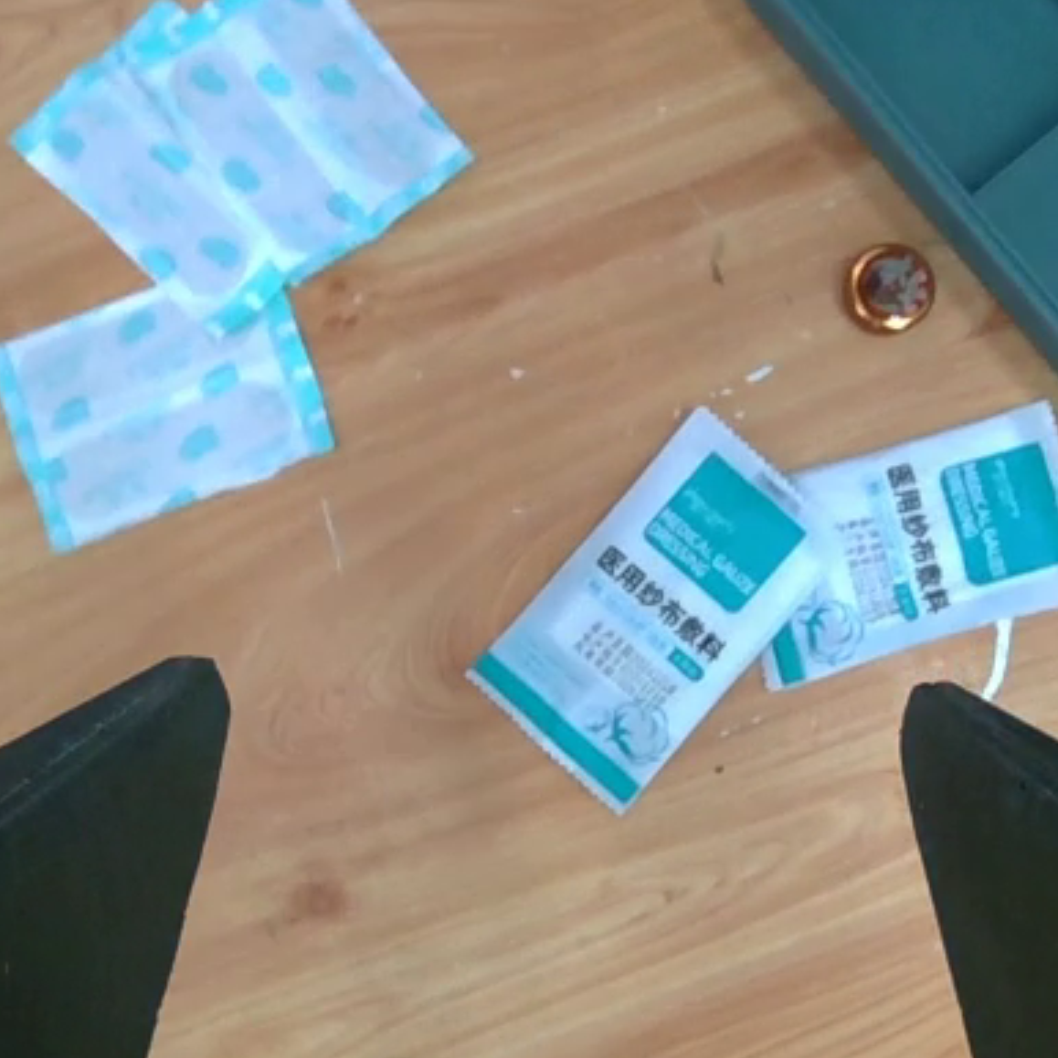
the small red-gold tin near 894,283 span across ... 2.5 cm
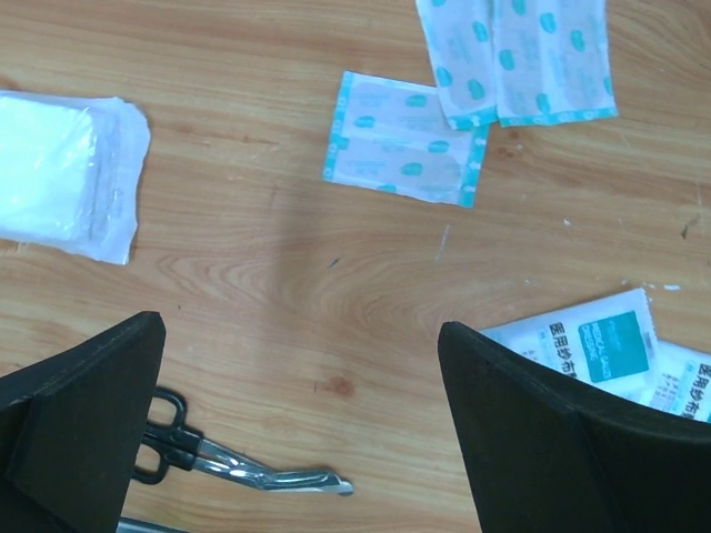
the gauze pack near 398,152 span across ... 6.2 cm
